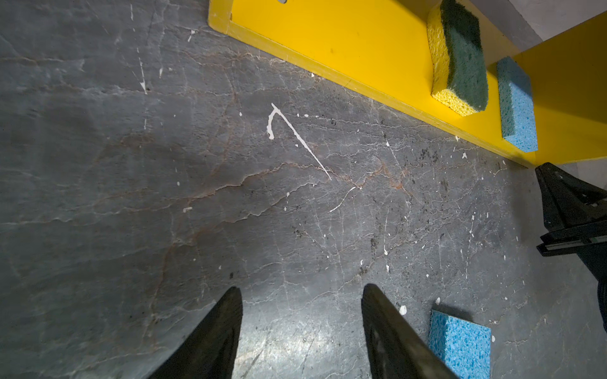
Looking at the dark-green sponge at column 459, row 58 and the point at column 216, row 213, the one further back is the dark-green sponge at column 459, row 58.
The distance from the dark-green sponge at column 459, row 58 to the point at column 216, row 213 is 27.1 centimetres.
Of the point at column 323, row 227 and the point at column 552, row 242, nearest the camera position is the point at column 323, row 227.
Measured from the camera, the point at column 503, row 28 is 38.7 centimetres away.
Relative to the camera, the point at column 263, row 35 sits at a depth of 14.6 centimetres.
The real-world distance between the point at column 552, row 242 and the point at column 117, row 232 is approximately 45.4 centimetres.
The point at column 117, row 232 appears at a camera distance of 10.7 centimetres.
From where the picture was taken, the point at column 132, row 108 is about 11.6 centimetres away.
